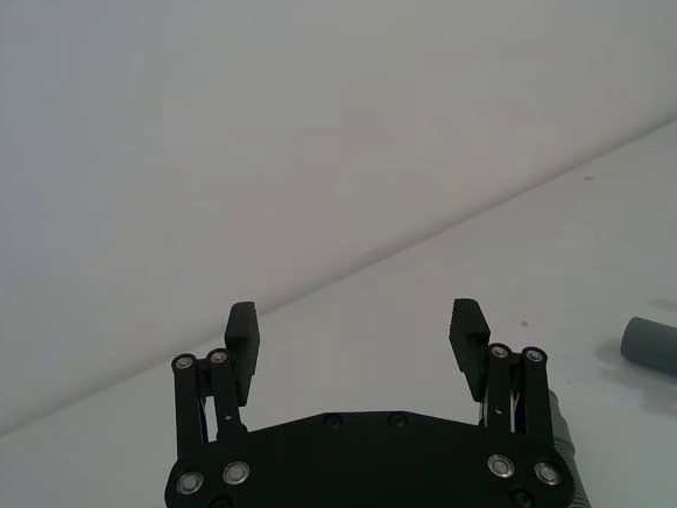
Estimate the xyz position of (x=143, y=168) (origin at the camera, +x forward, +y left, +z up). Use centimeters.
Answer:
(34.0, 14.4, 6.4)

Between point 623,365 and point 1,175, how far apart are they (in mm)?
418

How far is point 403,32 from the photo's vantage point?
0.395 metres

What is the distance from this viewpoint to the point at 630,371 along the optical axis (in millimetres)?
275

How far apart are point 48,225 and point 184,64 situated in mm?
151

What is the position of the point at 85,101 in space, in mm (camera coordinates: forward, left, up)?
(304, 168, 101)

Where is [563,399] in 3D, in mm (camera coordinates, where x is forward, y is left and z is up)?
(263, -130, -84)

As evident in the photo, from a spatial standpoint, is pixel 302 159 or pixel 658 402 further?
pixel 302 159

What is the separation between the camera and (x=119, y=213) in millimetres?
346

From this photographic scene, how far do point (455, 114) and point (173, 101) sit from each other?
0.863 feet

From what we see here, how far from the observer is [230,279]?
40.8 cm

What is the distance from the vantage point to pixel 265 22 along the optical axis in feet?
1.102

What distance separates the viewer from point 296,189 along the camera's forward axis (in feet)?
1.317

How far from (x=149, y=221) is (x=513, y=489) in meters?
0.334

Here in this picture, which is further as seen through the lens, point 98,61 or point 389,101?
point 389,101

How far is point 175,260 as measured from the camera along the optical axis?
380mm

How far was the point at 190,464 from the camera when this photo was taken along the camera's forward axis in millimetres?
95

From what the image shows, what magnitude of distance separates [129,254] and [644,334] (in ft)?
1.199

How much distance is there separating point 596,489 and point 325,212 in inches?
11.45

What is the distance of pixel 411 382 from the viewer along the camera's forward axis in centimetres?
29.7

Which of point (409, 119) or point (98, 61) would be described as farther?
point (409, 119)
